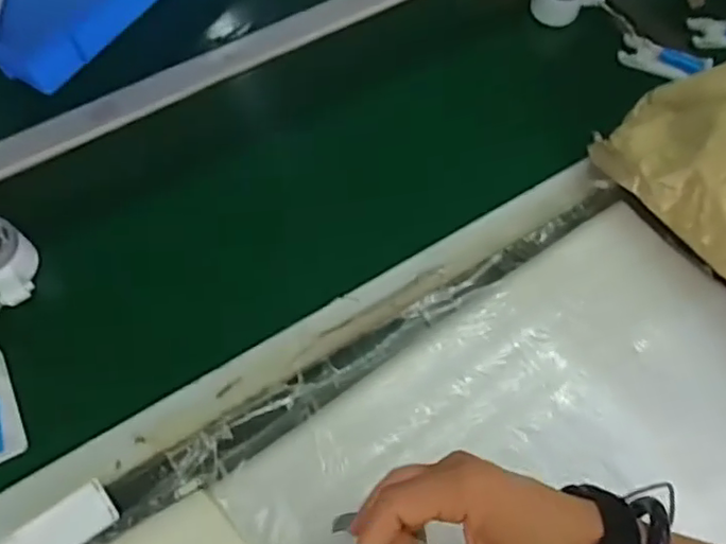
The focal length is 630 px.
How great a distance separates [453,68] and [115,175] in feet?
1.508

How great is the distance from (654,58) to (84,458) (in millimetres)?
735

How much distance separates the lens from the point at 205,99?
84.4 centimetres

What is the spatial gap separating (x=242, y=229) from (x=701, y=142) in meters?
0.562

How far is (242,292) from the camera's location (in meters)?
0.855

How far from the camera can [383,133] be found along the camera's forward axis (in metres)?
0.797

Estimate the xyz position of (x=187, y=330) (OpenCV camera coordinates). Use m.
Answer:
(-0.233, 0.077, 0.847)

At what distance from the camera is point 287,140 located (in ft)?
2.763

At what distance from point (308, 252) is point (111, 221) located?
26.2 centimetres

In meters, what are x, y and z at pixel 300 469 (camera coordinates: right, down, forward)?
(-0.053, 0.170, 0.545)

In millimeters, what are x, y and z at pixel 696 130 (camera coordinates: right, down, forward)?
(294, -124, 540)

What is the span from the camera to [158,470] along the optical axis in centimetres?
54.3

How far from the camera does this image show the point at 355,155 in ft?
2.674

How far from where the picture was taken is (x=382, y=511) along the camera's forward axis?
311 mm

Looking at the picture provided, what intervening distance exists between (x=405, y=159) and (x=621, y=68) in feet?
0.883

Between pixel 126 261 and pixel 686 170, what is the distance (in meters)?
0.675

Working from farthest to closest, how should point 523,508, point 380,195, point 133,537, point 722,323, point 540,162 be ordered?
point 380,195
point 540,162
point 722,323
point 133,537
point 523,508

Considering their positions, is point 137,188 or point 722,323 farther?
point 137,188

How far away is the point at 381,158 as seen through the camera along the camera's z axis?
799 millimetres

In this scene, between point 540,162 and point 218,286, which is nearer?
point 540,162

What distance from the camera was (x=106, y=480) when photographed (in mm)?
535

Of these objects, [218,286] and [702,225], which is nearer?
[702,225]

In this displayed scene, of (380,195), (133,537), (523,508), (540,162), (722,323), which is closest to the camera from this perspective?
(523,508)
